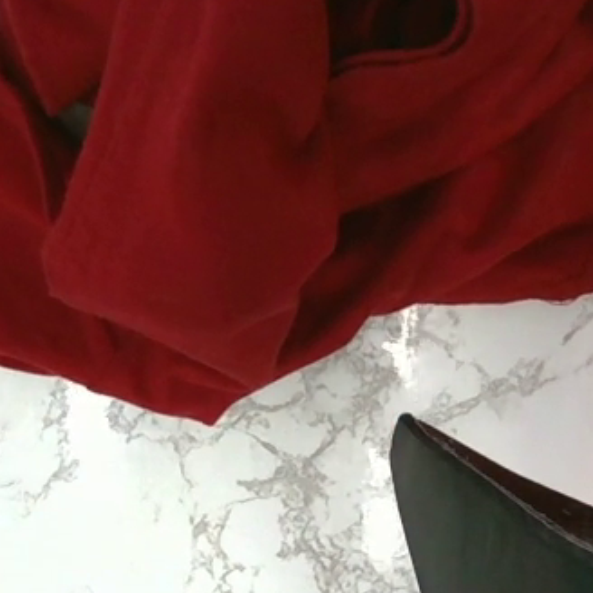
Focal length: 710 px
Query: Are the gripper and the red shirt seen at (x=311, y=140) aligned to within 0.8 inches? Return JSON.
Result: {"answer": false}
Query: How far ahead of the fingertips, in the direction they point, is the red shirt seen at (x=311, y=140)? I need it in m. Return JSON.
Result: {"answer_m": 0.069}
